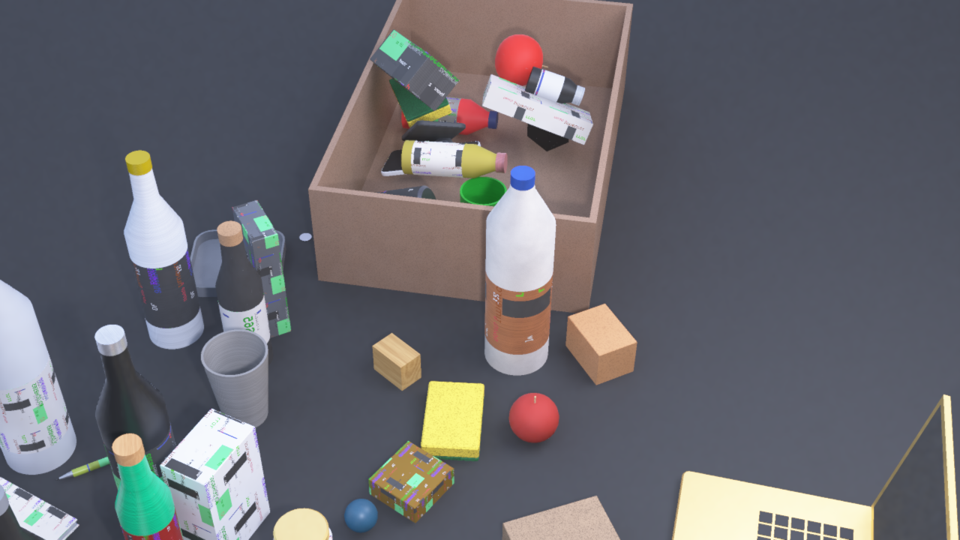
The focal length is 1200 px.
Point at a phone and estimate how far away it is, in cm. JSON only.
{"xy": [433, 130], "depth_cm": 187.9}
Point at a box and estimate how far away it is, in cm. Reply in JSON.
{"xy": [265, 262], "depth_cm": 159.7}
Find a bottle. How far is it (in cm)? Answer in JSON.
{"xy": [160, 261], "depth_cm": 156.4}
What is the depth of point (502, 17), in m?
2.105
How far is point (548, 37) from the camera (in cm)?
211.6
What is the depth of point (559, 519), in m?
1.389
